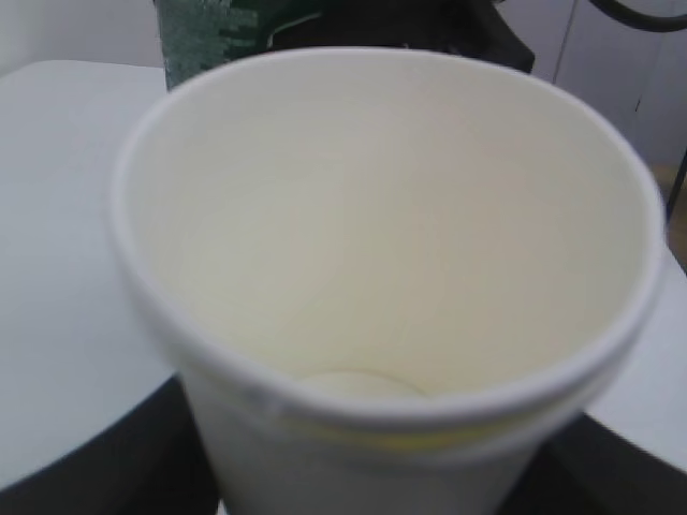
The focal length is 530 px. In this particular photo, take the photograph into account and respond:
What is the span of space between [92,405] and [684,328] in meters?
0.270

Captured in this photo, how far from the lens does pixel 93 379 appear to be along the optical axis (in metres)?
0.218

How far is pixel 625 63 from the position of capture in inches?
39.21

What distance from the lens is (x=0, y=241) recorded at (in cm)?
29.1

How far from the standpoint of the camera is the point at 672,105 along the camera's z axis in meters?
1.008

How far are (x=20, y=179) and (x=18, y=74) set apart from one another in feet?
0.737

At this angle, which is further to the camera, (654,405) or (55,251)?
(55,251)

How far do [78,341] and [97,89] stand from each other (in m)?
0.330

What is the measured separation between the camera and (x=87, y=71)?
20.62 inches

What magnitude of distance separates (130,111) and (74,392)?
0.980ft

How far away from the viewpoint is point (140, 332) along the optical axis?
0.789 ft

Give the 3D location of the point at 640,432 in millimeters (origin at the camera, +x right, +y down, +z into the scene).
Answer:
(116, 76, 209)

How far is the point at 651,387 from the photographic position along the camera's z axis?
0.750 feet

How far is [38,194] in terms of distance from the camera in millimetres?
333

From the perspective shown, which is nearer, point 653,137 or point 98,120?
point 98,120

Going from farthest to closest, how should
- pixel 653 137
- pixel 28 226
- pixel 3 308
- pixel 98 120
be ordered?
pixel 653 137 > pixel 98 120 > pixel 28 226 > pixel 3 308

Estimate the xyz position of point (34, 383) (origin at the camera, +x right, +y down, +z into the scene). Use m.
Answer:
(-0.124, 0.058, 0.215)

